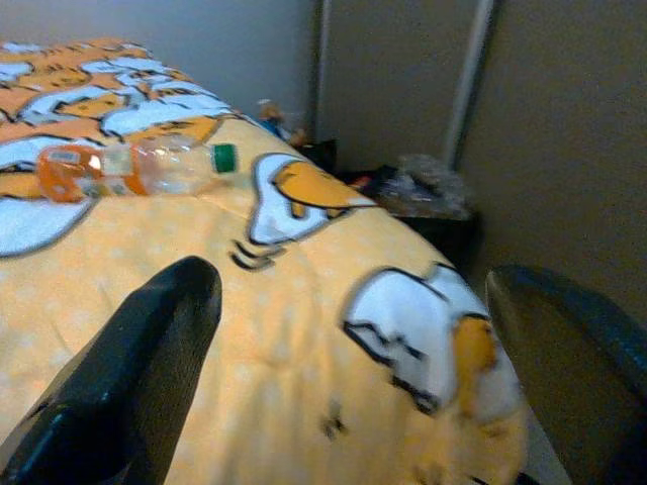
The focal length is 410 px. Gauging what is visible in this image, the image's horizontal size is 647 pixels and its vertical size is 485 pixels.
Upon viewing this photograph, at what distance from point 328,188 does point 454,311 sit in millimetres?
182

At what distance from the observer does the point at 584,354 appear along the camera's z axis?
0.226 ft

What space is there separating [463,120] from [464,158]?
0.098 m

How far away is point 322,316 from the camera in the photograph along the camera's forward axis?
0.301 meters

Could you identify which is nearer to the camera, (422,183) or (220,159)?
(220,159)

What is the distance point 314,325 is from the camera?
295 mm

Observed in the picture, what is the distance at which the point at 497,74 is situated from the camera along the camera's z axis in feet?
3.154

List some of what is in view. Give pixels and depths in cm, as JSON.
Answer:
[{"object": "yellow blanket", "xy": [258, 338], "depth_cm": 27.9}, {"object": "plastic bottle", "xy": [132, 170], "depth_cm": 38.4}]

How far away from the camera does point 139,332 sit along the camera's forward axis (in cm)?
6.5

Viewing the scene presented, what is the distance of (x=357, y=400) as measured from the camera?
0.942ft

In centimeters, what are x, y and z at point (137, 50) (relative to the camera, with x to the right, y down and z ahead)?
(-46.6, -48.1, 103.7)

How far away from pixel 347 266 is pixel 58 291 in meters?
0.210

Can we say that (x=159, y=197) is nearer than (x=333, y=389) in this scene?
No

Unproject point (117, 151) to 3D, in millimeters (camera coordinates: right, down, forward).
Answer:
(-190, -83, 382)

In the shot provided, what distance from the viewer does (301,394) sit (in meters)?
0.271

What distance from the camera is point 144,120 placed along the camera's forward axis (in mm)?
569

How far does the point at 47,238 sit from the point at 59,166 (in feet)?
0.283

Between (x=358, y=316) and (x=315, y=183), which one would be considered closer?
(x=358, y=316)
